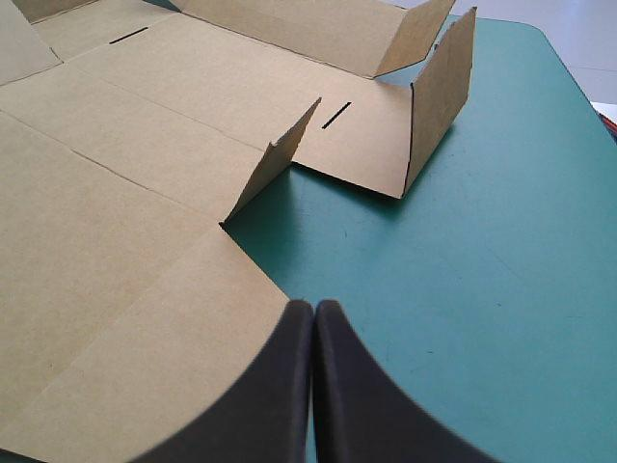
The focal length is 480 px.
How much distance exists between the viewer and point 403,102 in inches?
19.87

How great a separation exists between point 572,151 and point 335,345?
18.11 inches

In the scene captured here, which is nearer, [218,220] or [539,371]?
[539,371]

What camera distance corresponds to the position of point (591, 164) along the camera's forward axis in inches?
18.01

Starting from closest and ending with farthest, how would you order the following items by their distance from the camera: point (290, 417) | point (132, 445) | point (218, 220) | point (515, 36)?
point (290, 417) < point (132, 445) < point (218, 220) < point (515, 36)

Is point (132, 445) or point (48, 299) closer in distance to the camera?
point (132, 445)

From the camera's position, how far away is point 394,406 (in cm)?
7.5

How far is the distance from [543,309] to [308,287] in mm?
160

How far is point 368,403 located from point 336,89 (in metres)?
0.465

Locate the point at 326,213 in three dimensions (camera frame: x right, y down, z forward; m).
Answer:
(0.015, 0.004, 0.371)

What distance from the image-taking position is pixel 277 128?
44.9 cm

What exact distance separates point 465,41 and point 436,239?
17.8 centimetres

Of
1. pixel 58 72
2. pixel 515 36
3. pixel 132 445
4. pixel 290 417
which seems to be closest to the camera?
pixel 290 417

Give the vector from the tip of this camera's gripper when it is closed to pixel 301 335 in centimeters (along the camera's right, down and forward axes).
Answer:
(-0.3, -0.6, -2.4)

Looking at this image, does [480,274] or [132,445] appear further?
[480,274]

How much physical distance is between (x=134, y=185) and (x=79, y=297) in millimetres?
107

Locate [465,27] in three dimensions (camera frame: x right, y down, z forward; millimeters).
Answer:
(131, -151, 399)

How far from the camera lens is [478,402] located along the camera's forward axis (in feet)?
0.890

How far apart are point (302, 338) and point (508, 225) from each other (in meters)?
0.328

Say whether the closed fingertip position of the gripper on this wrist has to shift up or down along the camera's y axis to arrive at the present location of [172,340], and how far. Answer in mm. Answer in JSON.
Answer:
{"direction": "down", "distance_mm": 45}

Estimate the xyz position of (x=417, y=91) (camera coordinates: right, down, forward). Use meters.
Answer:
(0.078, -0.083, 0.337)

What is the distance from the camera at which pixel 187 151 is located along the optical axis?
1.351 feet

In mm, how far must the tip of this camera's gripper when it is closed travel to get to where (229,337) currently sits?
174

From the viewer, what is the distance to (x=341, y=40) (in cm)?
55.3

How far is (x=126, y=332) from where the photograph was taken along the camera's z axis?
280 mm

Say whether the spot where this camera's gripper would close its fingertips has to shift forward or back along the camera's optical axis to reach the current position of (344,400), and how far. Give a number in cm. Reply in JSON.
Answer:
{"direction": "back", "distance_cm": 4.6}

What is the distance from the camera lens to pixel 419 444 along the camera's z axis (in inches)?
2.50
